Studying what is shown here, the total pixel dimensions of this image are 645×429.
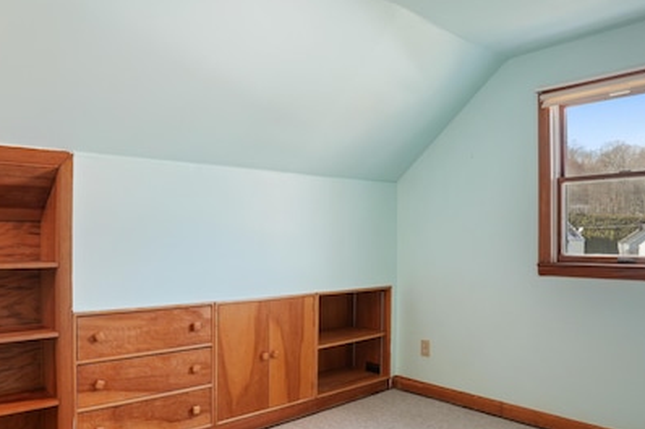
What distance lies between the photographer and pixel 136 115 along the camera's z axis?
89.0 inches

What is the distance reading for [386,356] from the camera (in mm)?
3849

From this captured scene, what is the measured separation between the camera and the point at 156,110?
2.30 meters

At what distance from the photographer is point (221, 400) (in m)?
2.74

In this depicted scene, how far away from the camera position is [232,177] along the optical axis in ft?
9.50

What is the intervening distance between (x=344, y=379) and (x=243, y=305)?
1.20 meters

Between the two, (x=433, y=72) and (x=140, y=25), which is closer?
(x=140, y=25)

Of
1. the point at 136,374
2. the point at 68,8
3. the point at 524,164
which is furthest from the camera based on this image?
the point at 524,164

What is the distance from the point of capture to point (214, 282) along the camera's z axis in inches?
110

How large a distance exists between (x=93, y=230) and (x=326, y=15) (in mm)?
1495

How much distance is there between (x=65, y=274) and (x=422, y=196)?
2.61 meters

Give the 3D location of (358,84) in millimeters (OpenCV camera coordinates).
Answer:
(187, -720, 2862)

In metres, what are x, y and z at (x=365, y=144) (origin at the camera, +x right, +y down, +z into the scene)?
(0.27, -0.46, 3.38)

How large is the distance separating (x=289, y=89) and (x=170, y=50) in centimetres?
72

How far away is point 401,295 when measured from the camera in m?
3.96

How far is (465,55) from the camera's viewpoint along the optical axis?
126 inches

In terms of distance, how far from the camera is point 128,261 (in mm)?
2401

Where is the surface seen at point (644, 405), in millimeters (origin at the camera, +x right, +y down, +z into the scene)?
(1702, 1034, 2906)

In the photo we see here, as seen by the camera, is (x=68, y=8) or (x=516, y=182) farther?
(x=516, y=182)

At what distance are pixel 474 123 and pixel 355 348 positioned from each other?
1895 mm

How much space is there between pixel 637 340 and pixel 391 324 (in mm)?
1522

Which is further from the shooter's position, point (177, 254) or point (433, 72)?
point (433, 72)

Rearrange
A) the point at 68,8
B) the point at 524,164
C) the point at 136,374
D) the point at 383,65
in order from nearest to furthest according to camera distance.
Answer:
1. the point at 68,8
2. the point at 136,374
3. the point at 383,65
4. the point at 524,164
